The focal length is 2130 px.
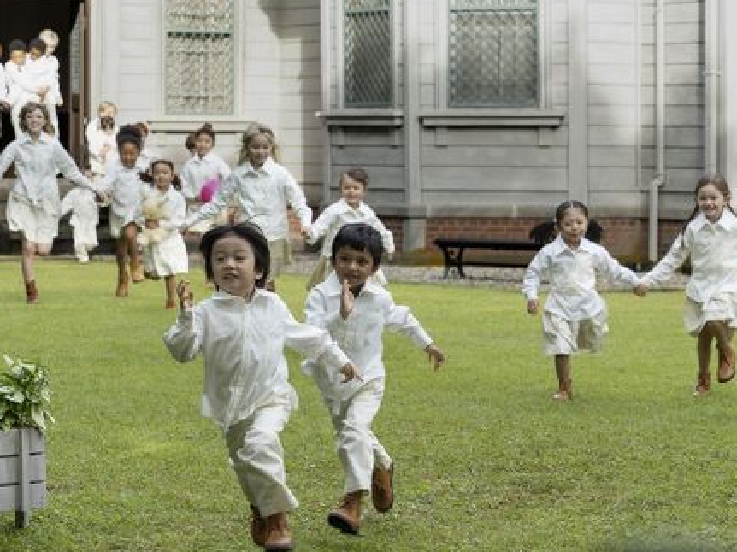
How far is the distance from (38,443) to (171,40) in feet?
62.6

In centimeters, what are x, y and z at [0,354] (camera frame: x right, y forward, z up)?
(-242, 1404, -52)

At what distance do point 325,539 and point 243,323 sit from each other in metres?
0.90

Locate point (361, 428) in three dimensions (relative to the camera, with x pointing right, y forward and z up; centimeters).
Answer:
(-3, 783, -56)

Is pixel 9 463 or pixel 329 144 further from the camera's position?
pixel 329 144

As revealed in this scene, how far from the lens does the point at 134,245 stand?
19.3m

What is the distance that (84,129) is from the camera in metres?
26.2

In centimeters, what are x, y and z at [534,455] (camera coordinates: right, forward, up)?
(76, 981, -83)

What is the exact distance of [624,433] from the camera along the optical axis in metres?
10.6

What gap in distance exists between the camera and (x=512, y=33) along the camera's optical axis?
23.9 m

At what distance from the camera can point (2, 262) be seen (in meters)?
23.4

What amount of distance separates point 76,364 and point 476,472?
488 centimetres

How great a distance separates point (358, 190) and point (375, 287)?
6.13 metres

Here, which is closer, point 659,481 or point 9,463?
point 9,463

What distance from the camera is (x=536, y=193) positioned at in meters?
23.9

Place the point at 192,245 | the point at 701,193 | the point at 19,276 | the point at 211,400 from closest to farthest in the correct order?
the point at 211,400 → the point at 701,193 → the point at 19,276 → the point at 192,245

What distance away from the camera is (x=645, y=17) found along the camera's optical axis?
24.0 metres

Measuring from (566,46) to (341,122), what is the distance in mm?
2785

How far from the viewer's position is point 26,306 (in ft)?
58.1

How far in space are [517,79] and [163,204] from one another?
21.4 feet

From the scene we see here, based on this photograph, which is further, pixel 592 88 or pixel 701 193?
pixel 592 88

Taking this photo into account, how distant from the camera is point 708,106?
23.3m

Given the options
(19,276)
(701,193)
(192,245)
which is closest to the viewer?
(701,193)
